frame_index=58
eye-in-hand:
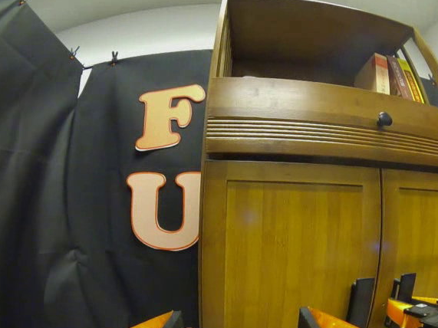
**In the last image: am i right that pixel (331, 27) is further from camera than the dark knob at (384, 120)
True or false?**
True.

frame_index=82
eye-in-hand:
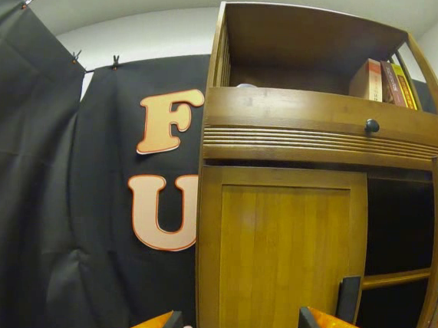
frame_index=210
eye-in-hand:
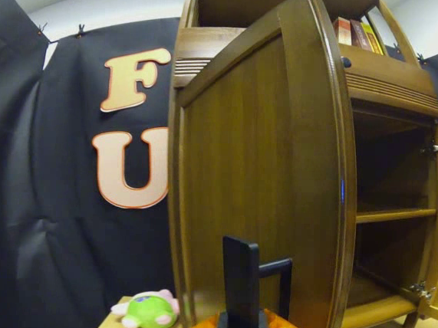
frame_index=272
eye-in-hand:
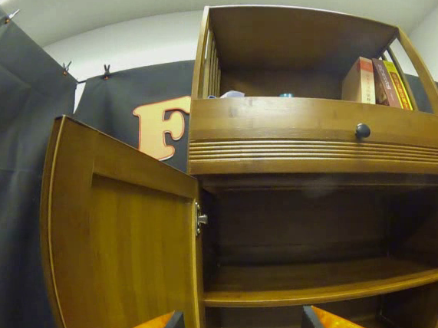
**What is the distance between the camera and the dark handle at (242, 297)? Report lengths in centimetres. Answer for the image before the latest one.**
Approx. 10.3 cm.

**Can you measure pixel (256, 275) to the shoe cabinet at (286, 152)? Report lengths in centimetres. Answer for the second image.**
Approx. 22.8 cm.

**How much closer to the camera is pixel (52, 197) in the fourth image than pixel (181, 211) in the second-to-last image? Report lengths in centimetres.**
24.9 cm.

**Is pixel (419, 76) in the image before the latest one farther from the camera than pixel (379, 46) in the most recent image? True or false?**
False.

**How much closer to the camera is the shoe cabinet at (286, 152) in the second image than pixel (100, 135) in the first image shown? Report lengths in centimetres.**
59.1 cm.

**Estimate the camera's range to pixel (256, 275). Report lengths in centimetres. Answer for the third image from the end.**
Approx. 34.5 cm.

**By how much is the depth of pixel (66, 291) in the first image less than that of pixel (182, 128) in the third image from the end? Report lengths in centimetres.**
34.4 cm.

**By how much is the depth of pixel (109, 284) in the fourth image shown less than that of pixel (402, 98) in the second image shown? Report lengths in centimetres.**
40.0 cm.

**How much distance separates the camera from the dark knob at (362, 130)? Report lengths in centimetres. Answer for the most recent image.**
Approx. 36.2 cm.

